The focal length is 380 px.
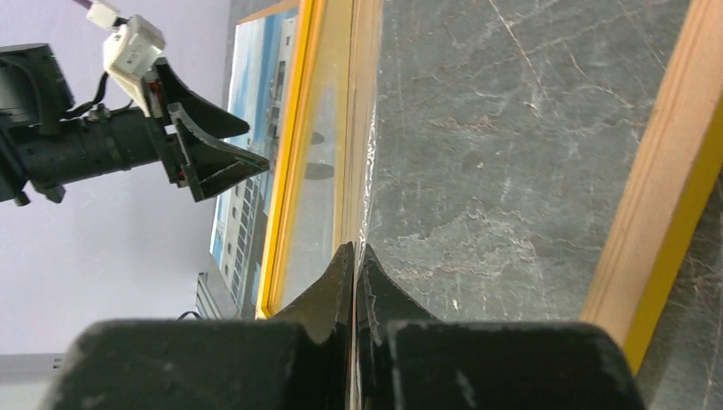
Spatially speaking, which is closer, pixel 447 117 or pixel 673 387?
pixel 673 387

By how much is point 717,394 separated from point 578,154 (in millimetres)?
89

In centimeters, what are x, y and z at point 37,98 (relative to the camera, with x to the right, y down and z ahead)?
(-27.2, -8.9, 31.9)

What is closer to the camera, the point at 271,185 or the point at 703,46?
the point at 703,46

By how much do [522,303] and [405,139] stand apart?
0.404 feet

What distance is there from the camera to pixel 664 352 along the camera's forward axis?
0.418ft

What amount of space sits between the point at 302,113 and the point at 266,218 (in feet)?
0.494

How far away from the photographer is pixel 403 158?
250mm

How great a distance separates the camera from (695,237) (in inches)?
4.83

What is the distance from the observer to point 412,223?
0.239 m

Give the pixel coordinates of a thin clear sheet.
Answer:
(326, 171)

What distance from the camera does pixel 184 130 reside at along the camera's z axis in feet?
1.130

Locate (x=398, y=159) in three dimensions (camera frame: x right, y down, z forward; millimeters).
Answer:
(25, -30, 253)

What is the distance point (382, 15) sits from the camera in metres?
0.279

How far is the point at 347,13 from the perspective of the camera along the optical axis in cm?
32.5

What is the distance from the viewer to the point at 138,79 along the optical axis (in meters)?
0.334

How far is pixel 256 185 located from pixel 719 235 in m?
0.455

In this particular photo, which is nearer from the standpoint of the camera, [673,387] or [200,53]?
[673,387]
